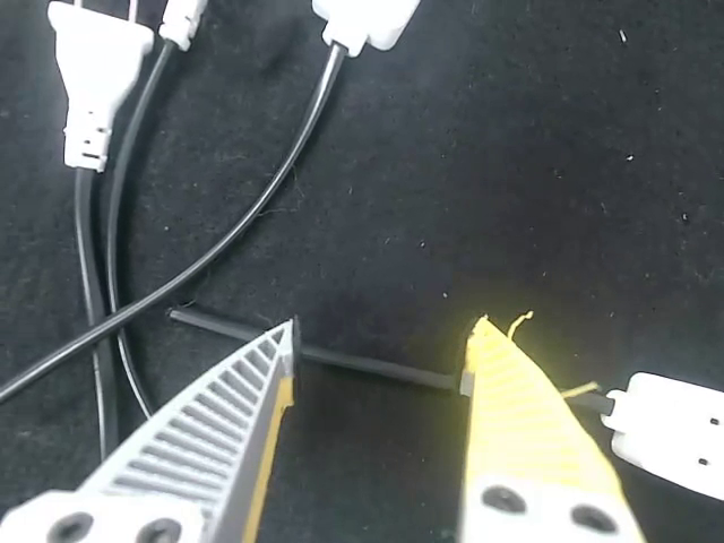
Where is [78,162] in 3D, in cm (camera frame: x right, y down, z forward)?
(-7.1, -2.7, 13.5)

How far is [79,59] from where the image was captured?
0.131 metres

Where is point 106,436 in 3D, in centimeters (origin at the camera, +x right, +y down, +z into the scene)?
(-6.2, 4.4, 13.4)

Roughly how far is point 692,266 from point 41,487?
207 mm

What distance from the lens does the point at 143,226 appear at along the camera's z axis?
142 mm

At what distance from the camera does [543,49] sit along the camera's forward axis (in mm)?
171

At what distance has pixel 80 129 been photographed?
0.441 feet

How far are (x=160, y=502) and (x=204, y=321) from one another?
0.074 meters

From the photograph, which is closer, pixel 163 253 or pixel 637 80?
pixel 163 253

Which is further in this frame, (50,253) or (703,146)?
(703,146)

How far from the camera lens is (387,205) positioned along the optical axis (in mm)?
156

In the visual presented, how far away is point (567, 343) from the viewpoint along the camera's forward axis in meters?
0.163

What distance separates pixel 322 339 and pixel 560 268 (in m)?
0.080

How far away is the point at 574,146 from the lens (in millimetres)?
170

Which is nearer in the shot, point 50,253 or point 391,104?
point 50,253

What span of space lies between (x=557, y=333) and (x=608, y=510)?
3.77 inches

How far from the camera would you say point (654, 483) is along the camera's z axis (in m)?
0.165

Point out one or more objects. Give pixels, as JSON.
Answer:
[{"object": "black cord", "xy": [372, 368]}]
